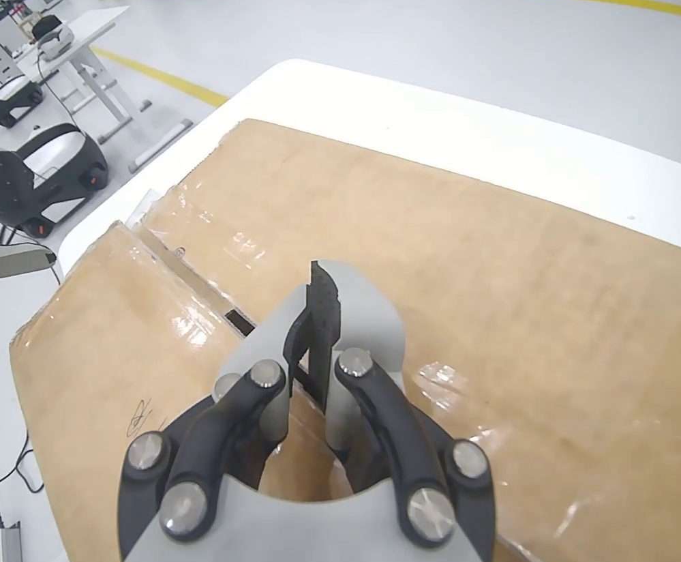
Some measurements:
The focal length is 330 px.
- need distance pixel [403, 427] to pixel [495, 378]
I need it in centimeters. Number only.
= 5.2
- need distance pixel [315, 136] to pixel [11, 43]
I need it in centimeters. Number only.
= 504.3
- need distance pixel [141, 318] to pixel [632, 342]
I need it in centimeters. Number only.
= 20.9
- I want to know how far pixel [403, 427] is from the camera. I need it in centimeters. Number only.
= 7.0
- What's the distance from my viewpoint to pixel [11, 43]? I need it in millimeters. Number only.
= 2946
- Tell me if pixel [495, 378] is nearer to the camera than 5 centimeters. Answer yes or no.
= No.
